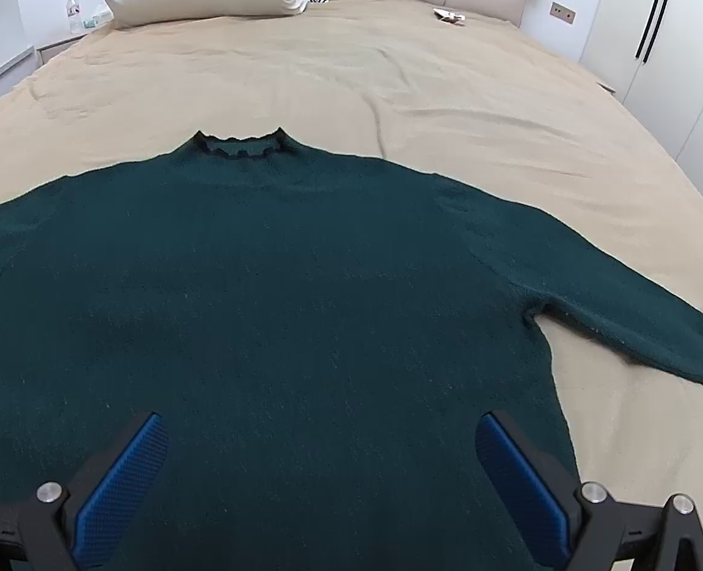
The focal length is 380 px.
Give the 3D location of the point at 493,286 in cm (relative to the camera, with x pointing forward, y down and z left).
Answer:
(26.8, 0.0, -10.6)

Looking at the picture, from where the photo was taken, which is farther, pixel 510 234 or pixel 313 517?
pixel 510 234

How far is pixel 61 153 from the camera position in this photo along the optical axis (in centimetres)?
34.1

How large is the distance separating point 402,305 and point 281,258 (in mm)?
88

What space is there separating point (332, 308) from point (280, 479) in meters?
0.11

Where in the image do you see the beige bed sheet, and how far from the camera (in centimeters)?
[381,65], 60.9 centimeters

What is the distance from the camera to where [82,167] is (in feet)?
1.06

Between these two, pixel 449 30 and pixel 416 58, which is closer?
pixel 416 58

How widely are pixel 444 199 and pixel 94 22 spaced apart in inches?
71.36

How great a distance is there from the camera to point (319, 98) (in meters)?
0.47

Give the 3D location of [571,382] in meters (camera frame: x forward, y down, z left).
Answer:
(0.235, 0.068, -0.162)

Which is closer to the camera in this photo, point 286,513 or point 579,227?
point 286,513

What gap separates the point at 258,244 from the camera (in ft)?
0.85

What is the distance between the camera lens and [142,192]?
0.954ft

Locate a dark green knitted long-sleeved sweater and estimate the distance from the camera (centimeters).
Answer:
[259,321], 22.5 centimeters

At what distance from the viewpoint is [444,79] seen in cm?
60.1

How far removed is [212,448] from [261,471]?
0.03m

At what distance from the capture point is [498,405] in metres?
0.21

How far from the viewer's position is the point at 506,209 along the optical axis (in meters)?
0.33
